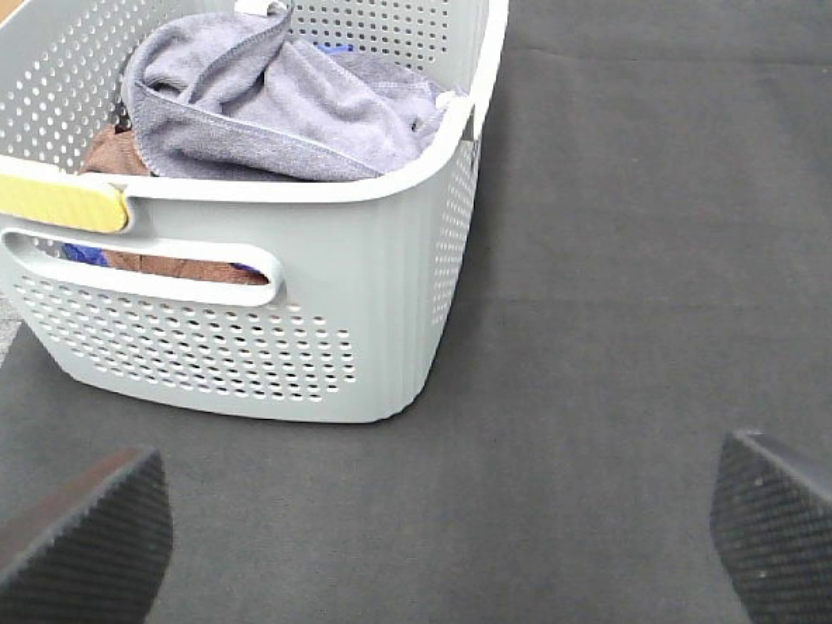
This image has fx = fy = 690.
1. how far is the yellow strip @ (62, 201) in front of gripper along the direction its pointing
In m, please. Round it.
0.15 m
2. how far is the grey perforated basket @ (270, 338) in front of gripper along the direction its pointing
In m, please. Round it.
0.20 m
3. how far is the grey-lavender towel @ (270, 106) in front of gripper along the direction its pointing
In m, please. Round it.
0.43 m
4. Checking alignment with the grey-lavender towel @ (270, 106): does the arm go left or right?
left
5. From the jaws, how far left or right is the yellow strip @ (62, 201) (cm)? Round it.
14 cm to the left
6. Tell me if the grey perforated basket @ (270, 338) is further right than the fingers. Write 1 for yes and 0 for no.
0
